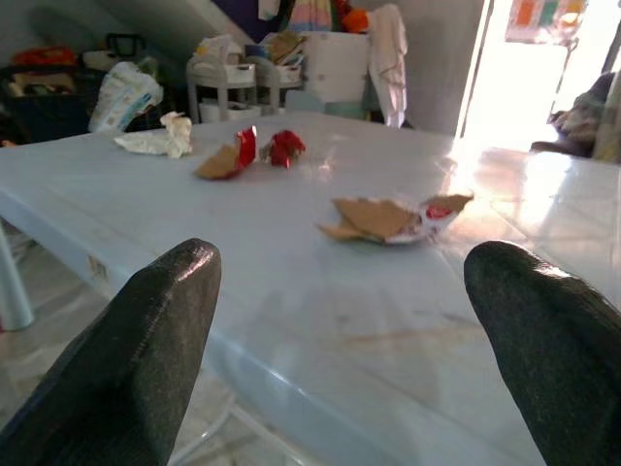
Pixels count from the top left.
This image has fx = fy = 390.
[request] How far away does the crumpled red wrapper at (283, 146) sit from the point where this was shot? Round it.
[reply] Roughly 23 in from the viewpoint.
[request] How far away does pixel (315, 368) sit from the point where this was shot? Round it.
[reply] Roughly 9 in from the viewpoint.
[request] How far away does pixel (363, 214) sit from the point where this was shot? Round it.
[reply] Roughly 16 in from the viewpoint.
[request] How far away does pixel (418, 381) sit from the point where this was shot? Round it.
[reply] Roughly 9 in from the viewpoint.
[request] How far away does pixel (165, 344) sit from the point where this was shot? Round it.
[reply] Roughly 3 in from the viewpoint.
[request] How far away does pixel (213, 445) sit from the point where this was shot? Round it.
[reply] Roughly 38 in from the viewpoint.
